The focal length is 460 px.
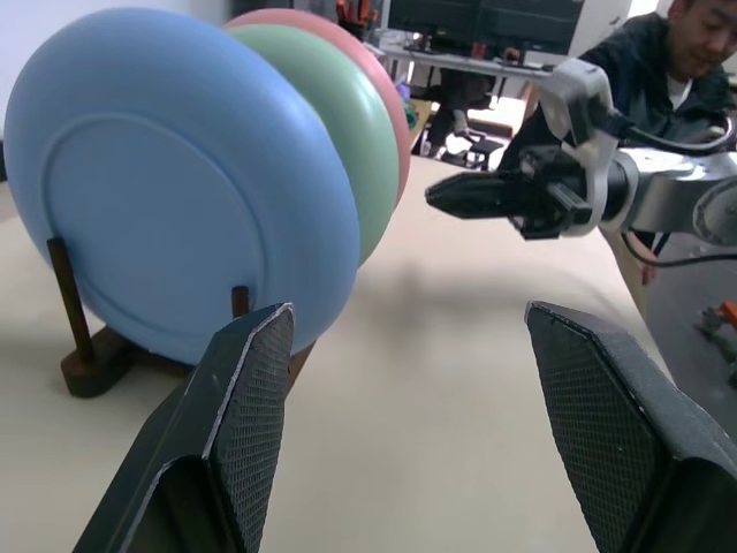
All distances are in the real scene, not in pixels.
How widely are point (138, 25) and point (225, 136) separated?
0.05 metres

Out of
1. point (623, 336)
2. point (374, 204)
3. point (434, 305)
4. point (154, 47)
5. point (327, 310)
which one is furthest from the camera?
point (434, 305)

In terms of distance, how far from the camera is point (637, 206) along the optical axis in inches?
13.64

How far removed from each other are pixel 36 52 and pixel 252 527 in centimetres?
22.0

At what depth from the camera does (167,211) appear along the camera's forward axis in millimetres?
202

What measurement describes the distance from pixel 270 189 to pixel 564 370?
139mm

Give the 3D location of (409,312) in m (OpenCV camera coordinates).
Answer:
(0.032, 0.027, 0.366)

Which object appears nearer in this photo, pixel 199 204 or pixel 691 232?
pixel 199 204

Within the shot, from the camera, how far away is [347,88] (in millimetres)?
280

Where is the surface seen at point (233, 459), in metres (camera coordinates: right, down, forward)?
(-0.019, 0.025, 0.063)

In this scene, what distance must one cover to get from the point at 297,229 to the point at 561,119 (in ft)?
0.68

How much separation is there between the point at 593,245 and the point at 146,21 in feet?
1.65

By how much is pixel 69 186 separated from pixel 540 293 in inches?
14.55

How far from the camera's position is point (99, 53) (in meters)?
0.18

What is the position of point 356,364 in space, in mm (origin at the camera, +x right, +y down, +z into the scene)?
(-9, 58, 306)

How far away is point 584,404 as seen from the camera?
75 millimetres

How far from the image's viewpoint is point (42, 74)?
0.613 feet

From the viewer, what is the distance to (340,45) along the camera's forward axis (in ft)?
0.94

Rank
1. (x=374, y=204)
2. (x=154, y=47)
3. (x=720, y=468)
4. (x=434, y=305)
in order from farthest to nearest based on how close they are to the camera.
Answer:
(x=434, y=305) > (x=374, y=204) > (x=154, y=47) > (x=720, y=468)

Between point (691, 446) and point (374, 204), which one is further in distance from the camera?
point (374, 204)

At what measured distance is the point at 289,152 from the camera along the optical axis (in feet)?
0.60

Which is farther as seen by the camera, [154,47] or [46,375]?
[46,375]

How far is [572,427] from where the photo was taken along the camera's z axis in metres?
0.08
